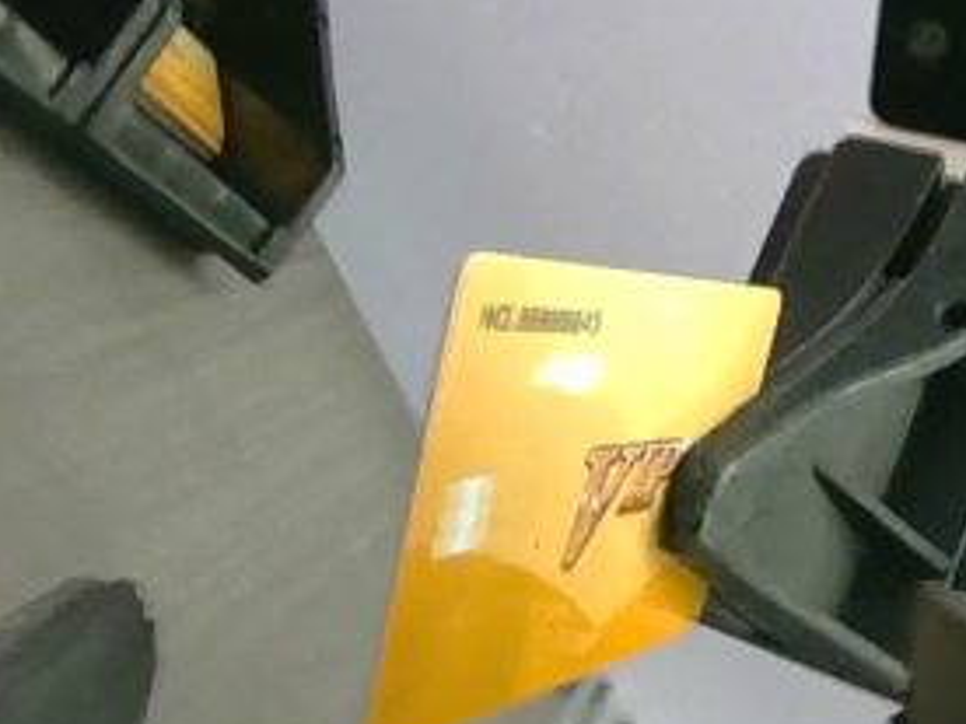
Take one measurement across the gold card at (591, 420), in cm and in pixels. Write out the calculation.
True size ≈ 5.4 cm
Endpoints: (538, 694), (621, 272)
Size in pixels = √((621 - 538)² + (694 - 272)²) = 430 px
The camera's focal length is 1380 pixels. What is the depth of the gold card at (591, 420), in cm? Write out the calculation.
Distance = focal length × true size / size in pixels = 1380 × 5.4 / 430 = 17.3 cm
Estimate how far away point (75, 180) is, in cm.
58.6
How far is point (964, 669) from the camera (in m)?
0.129
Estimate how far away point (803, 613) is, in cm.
22.0
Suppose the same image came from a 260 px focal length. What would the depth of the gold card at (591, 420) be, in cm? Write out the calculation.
Distance = focal length × true size / size in pixels = 260 × 5.4 / 430 = 3.3 cm
